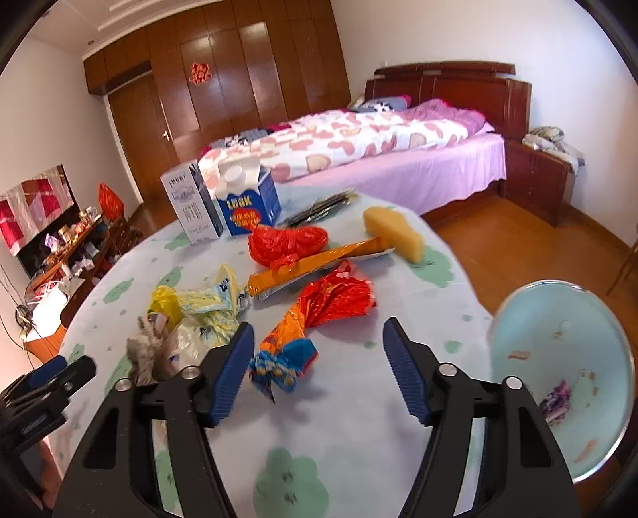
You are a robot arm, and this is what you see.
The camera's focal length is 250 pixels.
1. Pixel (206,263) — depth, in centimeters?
Its depth is about 31.8 centimeters.
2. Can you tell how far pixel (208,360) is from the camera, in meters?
0.084 meters, roughly.
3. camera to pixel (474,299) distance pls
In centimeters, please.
Somewhere near 18.2 centimeters.
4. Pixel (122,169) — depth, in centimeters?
The depth is 267.5 centimeters.
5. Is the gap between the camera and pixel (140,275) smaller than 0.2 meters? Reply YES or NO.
NO
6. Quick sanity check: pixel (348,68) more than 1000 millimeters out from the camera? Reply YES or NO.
YES
